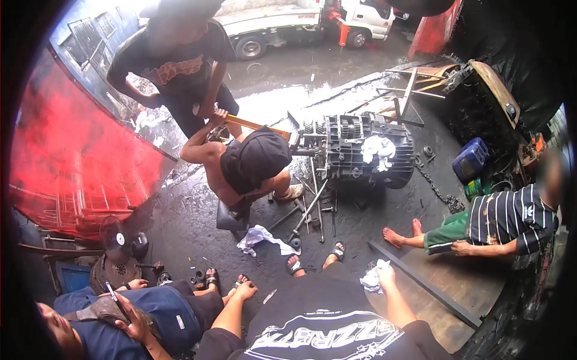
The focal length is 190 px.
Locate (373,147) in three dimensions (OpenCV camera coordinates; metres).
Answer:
(0.564, -0.255, 1.166)

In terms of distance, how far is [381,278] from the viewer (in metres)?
0.55

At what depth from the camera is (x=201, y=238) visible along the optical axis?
4.689 ft

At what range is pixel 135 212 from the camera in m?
1.45

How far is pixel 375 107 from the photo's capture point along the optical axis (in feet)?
5.82

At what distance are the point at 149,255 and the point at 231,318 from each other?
5.277ft

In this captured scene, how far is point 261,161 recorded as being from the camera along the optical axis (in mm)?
667

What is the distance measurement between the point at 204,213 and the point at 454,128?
3061 millimetres

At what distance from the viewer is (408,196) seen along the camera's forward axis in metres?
1.57

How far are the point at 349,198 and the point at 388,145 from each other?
1.841 feet

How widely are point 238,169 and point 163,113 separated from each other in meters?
3.65

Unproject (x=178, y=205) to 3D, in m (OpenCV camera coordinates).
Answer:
(-1.083, 0.197, 1.521)

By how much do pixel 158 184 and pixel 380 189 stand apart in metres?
2.44

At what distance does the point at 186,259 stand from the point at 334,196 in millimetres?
1440

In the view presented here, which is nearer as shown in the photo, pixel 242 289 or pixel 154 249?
pixel 242 289

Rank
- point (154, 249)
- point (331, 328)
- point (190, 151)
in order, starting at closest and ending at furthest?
point (331, 328) < point (190, 151) < point (154, 249)

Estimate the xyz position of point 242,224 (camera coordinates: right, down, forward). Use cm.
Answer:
(-35.8, 29.0, 129.4)

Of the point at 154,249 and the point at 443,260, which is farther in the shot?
the point at 154,249

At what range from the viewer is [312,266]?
139.6cm

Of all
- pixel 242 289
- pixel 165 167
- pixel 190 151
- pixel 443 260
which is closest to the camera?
pixel 242 289

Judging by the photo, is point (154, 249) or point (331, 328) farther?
point (154, 249)

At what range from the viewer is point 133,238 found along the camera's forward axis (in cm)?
129.4

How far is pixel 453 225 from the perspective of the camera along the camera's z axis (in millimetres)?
823
